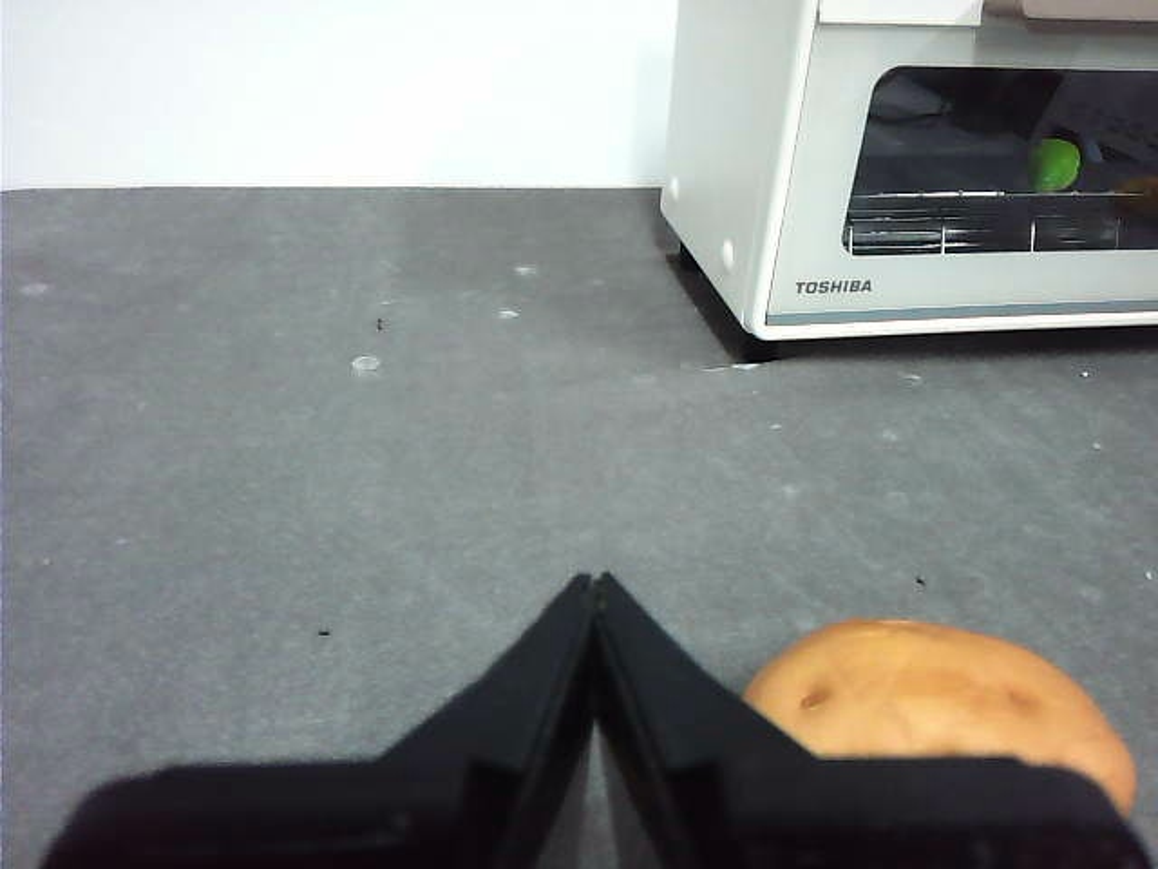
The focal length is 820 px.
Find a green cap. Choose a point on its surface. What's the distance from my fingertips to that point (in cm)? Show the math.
Where the fingertips would meet: at (599, 633), depth ~ 12.3 cm
Green cap: at (1055, 165), depth ~ 40.0 cm
Forward = object depth - fingertip depth = 40.0 - 12.3 = 27.7 cm
Right of the fingertips ~ 22.3 cm
Down from the fingertips ~ -16.1 cm
Total distance = sqrt(forward**2 + right**2 + down**2) = sqrt(27.7**2 + 22.3**2 + (-16.1)**2) = 39.0 cm
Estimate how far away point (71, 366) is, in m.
0.412
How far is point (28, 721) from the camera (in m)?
0.240
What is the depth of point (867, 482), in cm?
36.0
